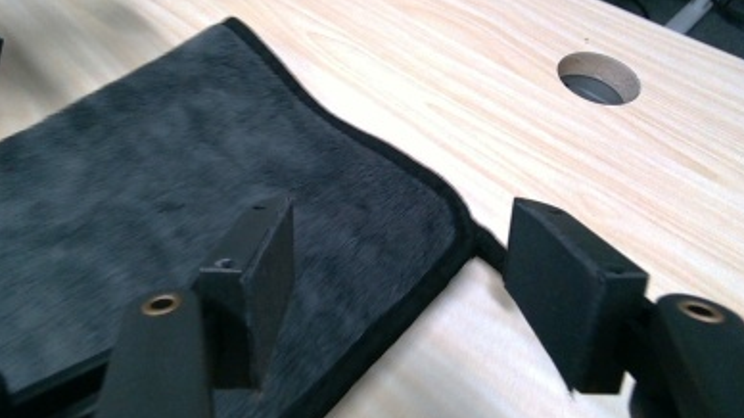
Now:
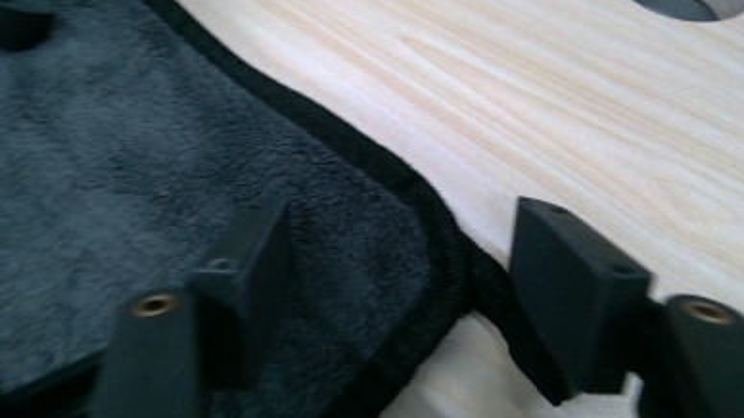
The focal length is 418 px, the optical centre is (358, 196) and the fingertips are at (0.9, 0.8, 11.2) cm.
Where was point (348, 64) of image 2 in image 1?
[395, 118]
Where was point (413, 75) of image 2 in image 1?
[435, 127]
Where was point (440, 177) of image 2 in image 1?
[456, 185]
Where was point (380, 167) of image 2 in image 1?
[425, 177]
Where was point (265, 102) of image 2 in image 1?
[353, 138]
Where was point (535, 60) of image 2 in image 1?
[509, 122]
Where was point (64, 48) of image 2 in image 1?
[217, 97]
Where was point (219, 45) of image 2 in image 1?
[318, 103]
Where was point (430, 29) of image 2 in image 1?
[444, 99]
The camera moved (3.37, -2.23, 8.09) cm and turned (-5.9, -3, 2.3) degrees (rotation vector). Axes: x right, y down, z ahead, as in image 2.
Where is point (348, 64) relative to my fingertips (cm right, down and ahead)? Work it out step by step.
Match in image 1: (395, 118)
Lens distortion: small
Corrected for the turn = (395, 118) rotated by (5.9, 3, -2.3) degrees = (414, 70)
Disparity in x = 414 - 348 = 66 px
Pixels from centre = 414 - 358 = 56 px
Depth = (focal length * move right - pixels from centre * move ahead) / disparity = (418 * 3.37 - 56 * 8.09) / 66 = (1408.66 - 453.04) / 66 = 955.62 / 66 = 14.5 cm
Right of the camera = (x - centre x) * depth / focal length = (348 - 358) * 14.5 / 418 = -0.3 cm
Down from the camera = (y - centre y) * depth / focal length = (64 - 196) * 14.5 / 418 = -4.6 cm
From the fingertips = (right, down, depth) - fingertips = (-0.3, -4.6, 14.5) - (0.9, 0.8, 11.2) = (-1.2, -5.4, 3.3) cm
Would the fingertips close on that exact spot? no
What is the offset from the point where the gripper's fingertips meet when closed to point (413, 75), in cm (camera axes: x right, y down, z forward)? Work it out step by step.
Match in image 1: (435, 127)
Lens distortion: small
Corrected for the turn = (435, 127) rotated by (5.9, 3, -2.3) degrees = (456, 77)
Disparity in x = 456 - 413 = 43 px
Pixels from centre = 456 - 358 = 98 px
Depth = (focal length * move right - pixels from centre * move ahead) / disparity = (418 * 3.37 - 98 * 8.09) / 43 = (1408.66 - 792.82) / 43 = 615.84 / 43 = 14.3 cm
Right of the camera = (x - centre x) * depth / focal length = (413 - 358) * 14.3 / 418 = 1.9 cm
Down from the camera = (y - centre y) * depth / focal length = (75 - 196) * 14.3 / 418 = -4.1 cm
From the fingertips = (right, down, depth) - fingertips = (1.9, -4.1, 14.3) - (0.9, 0.8, 11.2) = (1.0, -4.9, 3.1) cm
Would the fingertips close on that exact spot? no
